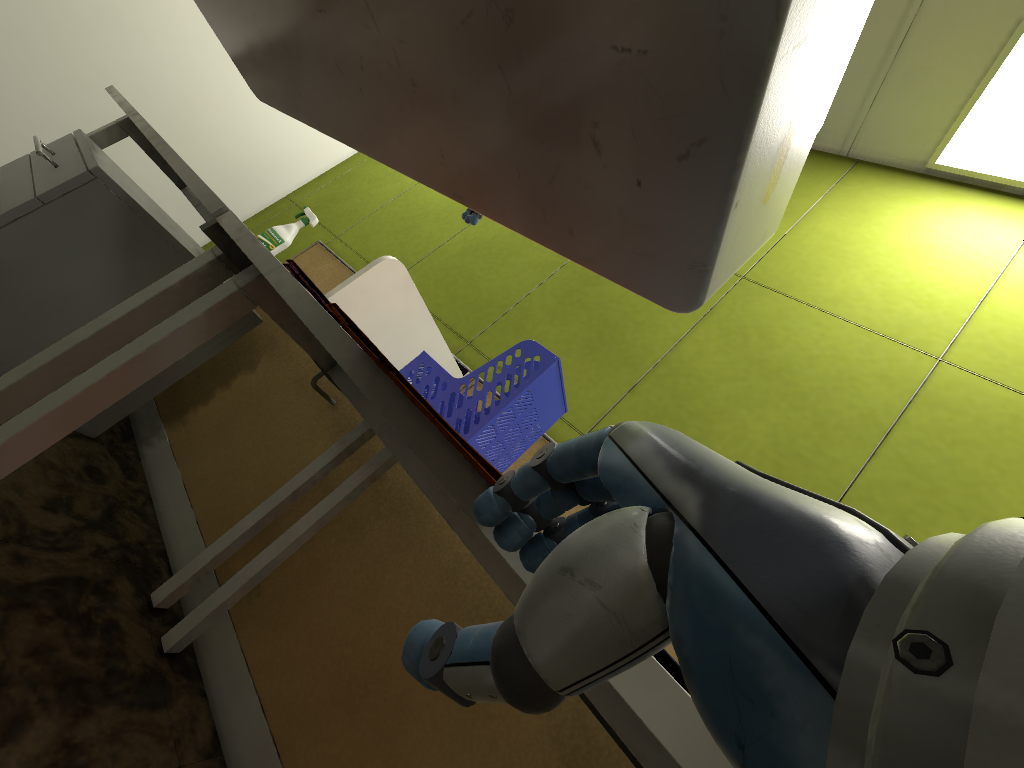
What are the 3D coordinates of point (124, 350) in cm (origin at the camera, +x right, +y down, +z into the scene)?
(-54.3, -4.7, 55.3)

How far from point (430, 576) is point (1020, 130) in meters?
2.09

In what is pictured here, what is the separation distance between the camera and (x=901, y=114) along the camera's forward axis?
1.33 metres

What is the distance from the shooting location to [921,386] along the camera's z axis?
39.19 inches

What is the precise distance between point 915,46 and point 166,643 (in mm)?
2603

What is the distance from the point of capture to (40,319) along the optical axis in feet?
3.30

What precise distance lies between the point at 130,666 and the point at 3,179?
124.2cm

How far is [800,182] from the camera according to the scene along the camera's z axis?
4.850 ft

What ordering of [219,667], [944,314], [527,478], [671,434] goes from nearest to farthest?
[671,434] → [527,478] → [219,667] → [944,314]

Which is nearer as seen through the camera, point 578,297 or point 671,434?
point 671,434

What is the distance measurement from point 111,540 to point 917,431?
6.558 ft

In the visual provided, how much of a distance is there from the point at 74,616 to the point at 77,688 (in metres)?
0.15

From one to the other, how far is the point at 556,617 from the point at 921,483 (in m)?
1.22

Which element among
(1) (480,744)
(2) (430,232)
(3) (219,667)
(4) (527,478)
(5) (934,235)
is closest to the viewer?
(4) (527,478)

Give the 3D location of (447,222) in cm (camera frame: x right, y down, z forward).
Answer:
(-29.3, -73.4, 179.4)

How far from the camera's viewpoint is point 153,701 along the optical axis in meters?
0.80

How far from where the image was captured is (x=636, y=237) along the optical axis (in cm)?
12.7

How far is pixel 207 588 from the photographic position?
3.424 ft

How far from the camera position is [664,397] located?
43.78 inches

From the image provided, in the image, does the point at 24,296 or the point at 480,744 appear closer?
the point at 480,744

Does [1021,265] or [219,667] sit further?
[1021,265]

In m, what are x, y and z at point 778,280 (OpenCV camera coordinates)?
(0.846, -0.329, 1.254)

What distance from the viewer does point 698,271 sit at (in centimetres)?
11.8
